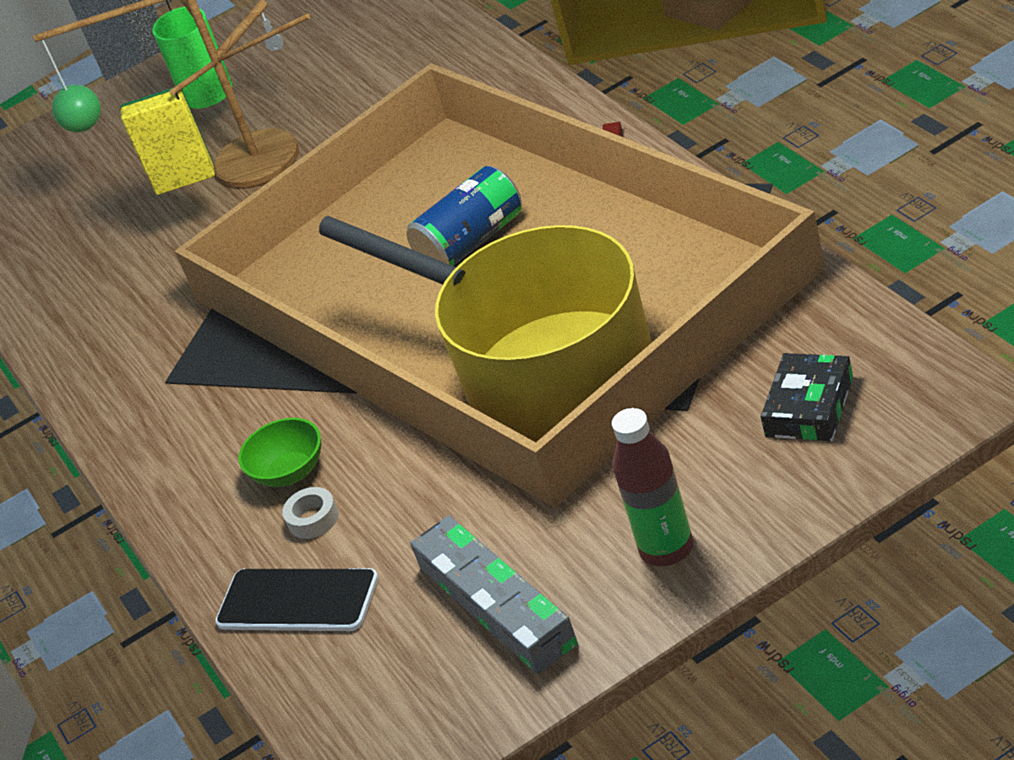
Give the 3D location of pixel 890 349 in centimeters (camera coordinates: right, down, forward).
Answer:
(37.1, -3.0, 193.6)

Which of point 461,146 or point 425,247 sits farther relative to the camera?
point 461,146

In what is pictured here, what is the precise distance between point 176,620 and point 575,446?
56.96 inches

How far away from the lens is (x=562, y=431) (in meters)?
1.86

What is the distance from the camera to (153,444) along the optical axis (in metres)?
2.11

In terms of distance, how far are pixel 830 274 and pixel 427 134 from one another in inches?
23.53

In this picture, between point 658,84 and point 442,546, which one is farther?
point 658,84

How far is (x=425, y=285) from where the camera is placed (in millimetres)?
2195

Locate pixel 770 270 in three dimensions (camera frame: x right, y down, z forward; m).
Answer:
(0.262, -0.109, 1.987)

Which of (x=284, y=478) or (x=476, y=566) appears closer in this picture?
(x=476, y=566)

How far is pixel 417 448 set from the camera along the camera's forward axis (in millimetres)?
2003

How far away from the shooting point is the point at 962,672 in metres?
2.70

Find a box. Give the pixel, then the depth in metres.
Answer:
(494, 594), 1.776 metres

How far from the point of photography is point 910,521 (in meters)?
2.92

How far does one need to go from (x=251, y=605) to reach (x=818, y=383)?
1.885 ft

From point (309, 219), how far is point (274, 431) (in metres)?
0.39

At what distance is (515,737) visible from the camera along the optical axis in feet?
5.57

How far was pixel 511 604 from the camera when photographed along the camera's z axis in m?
1.76

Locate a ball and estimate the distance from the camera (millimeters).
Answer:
[76,108], 2355 millimeters
